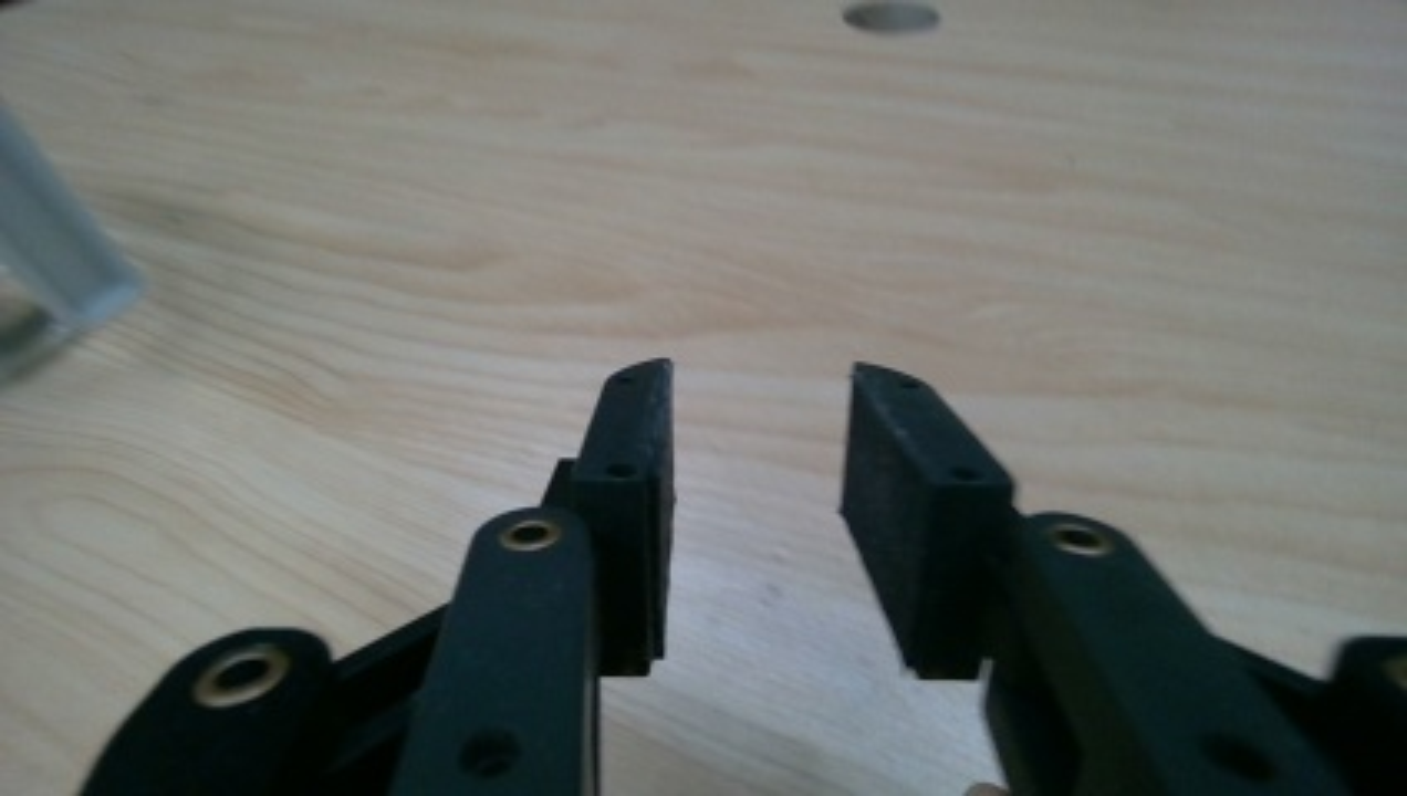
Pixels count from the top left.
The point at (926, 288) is 0.0 cm above the table.
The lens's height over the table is 14.4 cm.
